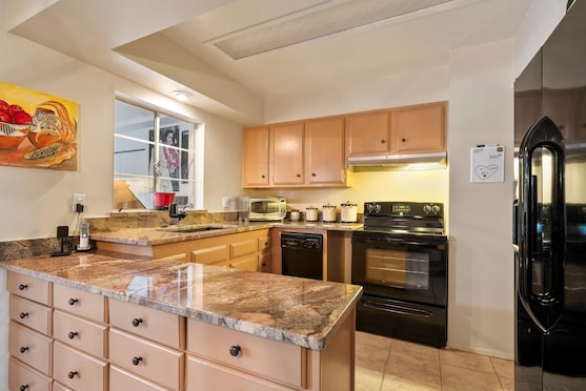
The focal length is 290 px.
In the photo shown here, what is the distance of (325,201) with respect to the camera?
12.5 ft

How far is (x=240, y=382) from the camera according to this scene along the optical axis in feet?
2.85

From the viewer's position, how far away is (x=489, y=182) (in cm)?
246

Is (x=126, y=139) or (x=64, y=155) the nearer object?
(x=64, y=155)

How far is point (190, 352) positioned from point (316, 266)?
217 cm

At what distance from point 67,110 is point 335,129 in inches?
100

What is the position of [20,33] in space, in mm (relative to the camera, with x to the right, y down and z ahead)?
(-1675, -998, 1687)

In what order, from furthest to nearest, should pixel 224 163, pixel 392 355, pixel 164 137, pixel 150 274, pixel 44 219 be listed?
pixel 224 163, pixel 164 137, pixel 392 355, pixel 44 219, pixel 150 274

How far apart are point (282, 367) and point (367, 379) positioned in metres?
1.53

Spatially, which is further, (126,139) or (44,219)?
(126,139)

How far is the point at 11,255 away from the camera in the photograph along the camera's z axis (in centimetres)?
166

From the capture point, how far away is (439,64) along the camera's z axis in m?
2.94

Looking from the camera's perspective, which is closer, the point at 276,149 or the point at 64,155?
the point at 64,155

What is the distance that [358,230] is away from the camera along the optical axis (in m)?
2.87

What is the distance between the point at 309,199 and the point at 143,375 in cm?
298

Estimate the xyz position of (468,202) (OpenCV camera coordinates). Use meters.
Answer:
(1.47, 0.06, 2.52)

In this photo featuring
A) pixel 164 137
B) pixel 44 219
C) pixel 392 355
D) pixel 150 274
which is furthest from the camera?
pixel 164 137

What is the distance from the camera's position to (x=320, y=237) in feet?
9.98

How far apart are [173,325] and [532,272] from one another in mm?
1219

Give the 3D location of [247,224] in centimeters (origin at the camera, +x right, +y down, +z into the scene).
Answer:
(-51, 32, 320)

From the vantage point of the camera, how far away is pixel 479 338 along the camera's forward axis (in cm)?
247

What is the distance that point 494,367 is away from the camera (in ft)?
7.39

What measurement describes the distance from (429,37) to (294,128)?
1.70 m
